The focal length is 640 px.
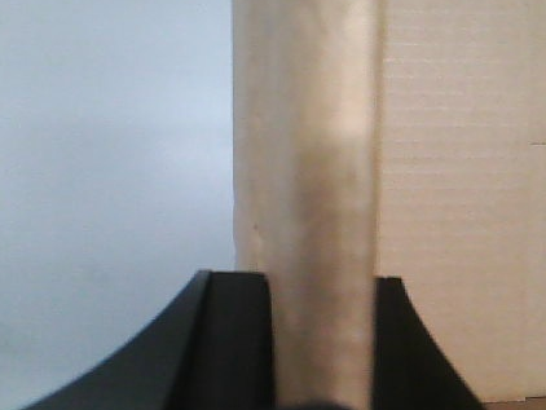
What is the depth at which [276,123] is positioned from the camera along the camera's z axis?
0.106 m

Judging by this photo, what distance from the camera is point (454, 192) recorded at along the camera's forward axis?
30.8cm

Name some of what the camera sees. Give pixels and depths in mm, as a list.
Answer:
- box [533, 159]: 318 mm

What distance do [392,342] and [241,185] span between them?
88 millimetres

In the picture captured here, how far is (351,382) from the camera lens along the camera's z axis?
3.47 inches

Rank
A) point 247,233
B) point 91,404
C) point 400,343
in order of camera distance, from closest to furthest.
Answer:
point 91,404 < point 400,343 < point 247,233

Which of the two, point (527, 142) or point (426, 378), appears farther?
point (527, 142)

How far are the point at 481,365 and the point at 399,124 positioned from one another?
12.7 centimetres

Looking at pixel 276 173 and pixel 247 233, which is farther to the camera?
pixel 247 233

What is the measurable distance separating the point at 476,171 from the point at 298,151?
24.0 centimetres

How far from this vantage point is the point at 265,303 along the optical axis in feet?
0.352

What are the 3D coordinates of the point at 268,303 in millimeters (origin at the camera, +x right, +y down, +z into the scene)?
(-1, 16, 108)

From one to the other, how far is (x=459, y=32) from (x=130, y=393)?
0.273 meters

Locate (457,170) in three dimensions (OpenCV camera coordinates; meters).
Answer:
(0.090, -0.017, 0.308)

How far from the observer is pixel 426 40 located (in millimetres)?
302

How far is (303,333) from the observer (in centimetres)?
9.3

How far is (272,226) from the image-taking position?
0.357ft

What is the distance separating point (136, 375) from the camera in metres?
0.081
